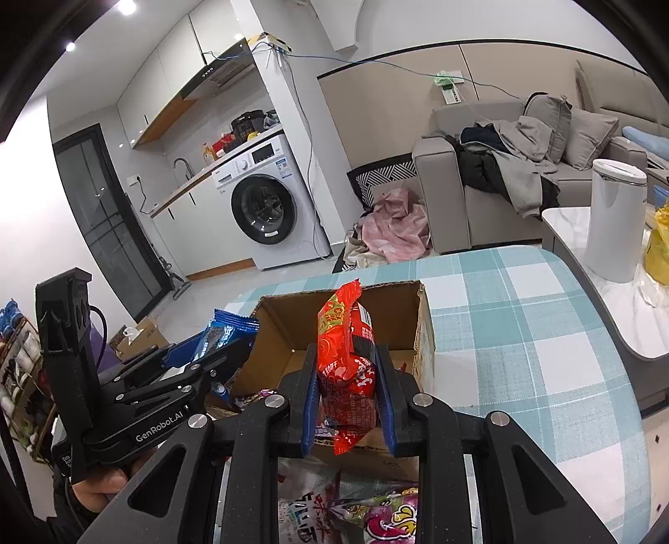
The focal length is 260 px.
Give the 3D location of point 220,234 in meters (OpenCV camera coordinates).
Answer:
(-1.154, -0.509, 2.110)

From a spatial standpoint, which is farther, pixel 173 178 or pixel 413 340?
pixel 173 178

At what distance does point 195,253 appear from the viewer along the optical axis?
239.0cm

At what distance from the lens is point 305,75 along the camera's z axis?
1.380m

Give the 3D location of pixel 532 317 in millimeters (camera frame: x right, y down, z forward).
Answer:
(263, 39, 291)

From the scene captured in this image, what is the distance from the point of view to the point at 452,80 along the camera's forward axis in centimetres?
128.3

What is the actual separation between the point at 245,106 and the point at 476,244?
7.351 feet

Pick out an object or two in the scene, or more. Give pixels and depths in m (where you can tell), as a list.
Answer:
- box (376, 464): 0.158 m
- red Oreo packet (347, 360): 0.100 m
- white bin (615, 222)
- blue packet (222, 333)

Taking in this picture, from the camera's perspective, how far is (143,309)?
2.217 m

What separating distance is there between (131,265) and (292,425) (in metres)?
3.140

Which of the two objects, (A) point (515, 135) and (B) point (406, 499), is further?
(A) point (515, 135)

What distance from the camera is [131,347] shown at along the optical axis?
1.165 m

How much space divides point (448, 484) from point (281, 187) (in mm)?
1770

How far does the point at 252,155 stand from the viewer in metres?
1.507

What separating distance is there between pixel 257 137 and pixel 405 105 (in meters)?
1.111

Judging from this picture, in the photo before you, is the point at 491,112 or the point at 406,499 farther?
the point at 491,112

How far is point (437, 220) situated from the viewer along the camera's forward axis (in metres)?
1.290

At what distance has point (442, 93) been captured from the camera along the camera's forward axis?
1.381 meters
